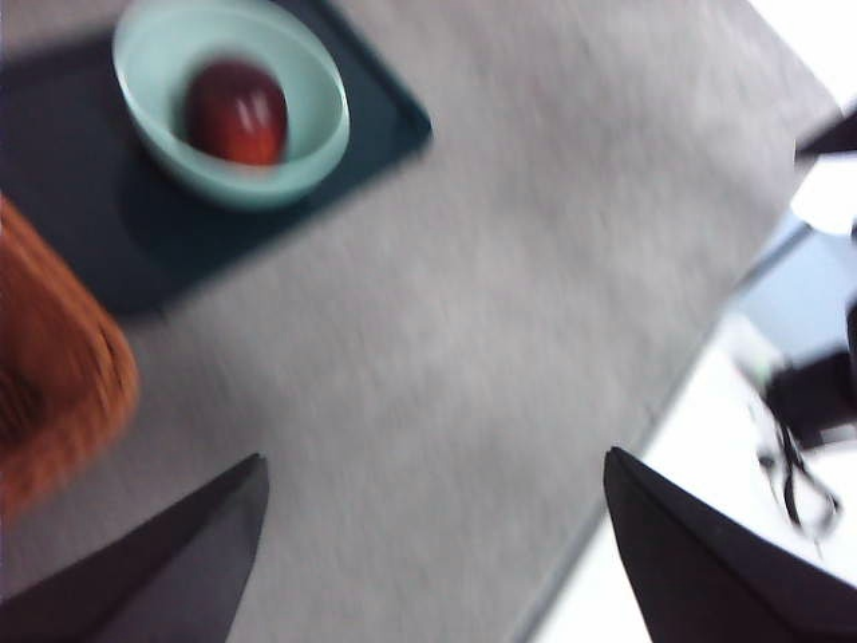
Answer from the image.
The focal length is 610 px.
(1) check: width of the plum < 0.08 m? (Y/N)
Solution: Y
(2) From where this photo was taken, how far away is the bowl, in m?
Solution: About 0.386 m from the camera.
